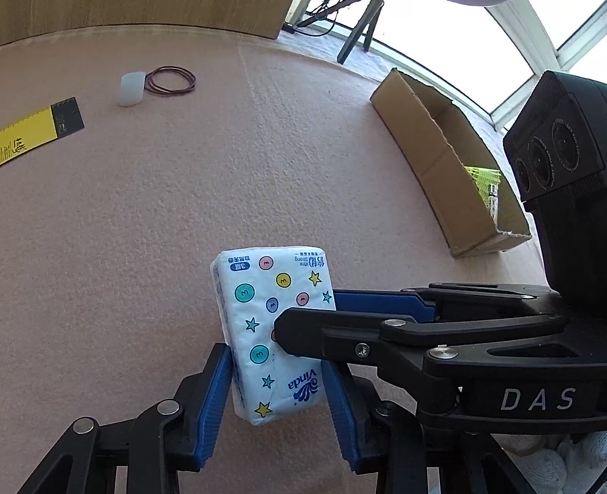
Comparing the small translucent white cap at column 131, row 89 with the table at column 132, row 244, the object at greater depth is the small translucent white cap.
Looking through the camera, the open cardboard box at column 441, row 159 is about 0.295 m away.
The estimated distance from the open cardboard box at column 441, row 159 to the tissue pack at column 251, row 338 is 0.289 m.
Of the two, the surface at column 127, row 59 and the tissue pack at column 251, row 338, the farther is the surface at column 127, row 59.
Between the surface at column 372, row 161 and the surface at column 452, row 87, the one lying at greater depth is the surface at column 452, row 87.
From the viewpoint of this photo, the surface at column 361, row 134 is 0.321 m away.
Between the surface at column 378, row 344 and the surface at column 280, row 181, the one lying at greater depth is the surface at column 280, row 181.
